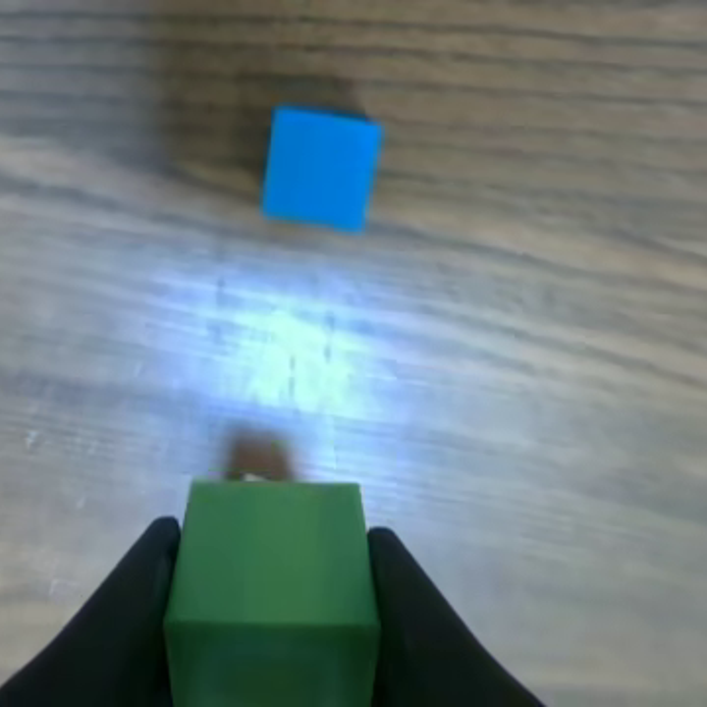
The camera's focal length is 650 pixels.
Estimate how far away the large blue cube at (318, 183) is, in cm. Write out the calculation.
Actual size ≈ 2.6 cm
Endpoints: (312, 222), (330, 113)
Size in pixels = √((330 − 312)² + (222 − 113)²) = 110 px
Distance = focal length × actual size / size in pixels = 650 × 2.6 / 110 = 15.4 cm
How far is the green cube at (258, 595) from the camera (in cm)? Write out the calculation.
Actual size ≈ 2.4 cm
Endpoints: (171, 595), (374, 595)
Size in pixels = 374 − 171 = 203 px
Distance = focal length × actual size / size in pixels = 650 × 2.4 / 203 = 7.7 cm
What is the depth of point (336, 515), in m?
0.090
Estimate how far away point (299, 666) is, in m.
0.073
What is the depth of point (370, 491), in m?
0.222
